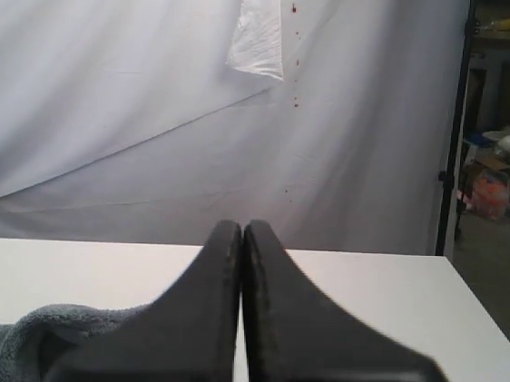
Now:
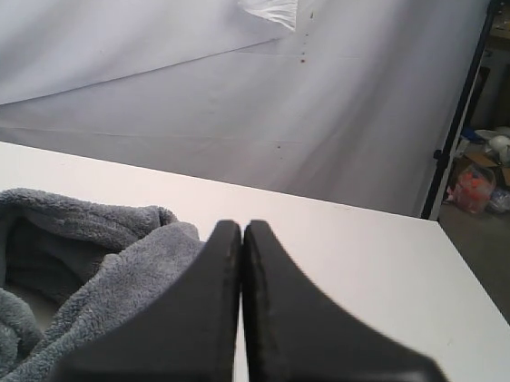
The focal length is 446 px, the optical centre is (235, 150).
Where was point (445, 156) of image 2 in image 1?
[449, 177]
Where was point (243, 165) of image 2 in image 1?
[255, 213]
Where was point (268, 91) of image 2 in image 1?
[267, 139]
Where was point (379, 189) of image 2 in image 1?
[392, 217]
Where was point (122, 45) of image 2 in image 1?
[123, 118]
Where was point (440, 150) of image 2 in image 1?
[444, 171]
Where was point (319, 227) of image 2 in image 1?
[332, 281]
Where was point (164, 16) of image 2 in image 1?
[159, 85]
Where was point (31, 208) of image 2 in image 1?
[56, 324]
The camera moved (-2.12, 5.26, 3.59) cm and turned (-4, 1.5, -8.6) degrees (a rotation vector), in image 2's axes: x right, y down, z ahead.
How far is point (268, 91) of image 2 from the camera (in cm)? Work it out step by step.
Match in image 1: (267, 139)
Lens distortion: small
Without the rotation = (267, 139) rotated by (4, -1.5, 8.6) degrees = (259, 112)
Disparity in y = 112 - 91 = 21 px
Pixels from centre = 112 - 150 = -38 px
Depth = (focal length * move down - pixels from centre * move ahead) / disparity = (446 * 5.26 - (-38) * 3.59) / 21 = (2345.96 - (-136.42)) / 21 = 2482.38 / 21 = 118.2 cm
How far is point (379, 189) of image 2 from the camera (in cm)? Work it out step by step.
Match in image 1: (392, 217)
Lens distortion: small
Without the rotation = (392, 217) rotated by (4, -1.5, 8.6) degrees = (368, 206)
Disparity in y = 206 - 189 = 17 px
Pixels from centre = 206 - 150 = 56 px
Depth = (focal length * move down - pixels from centre * move ahead) / disparity = (446 * 5.26 - 56 * 3.59) / 17 = (2345.96 - 201.04) / 17 = 2144.92 / 17 = 126.2 cm
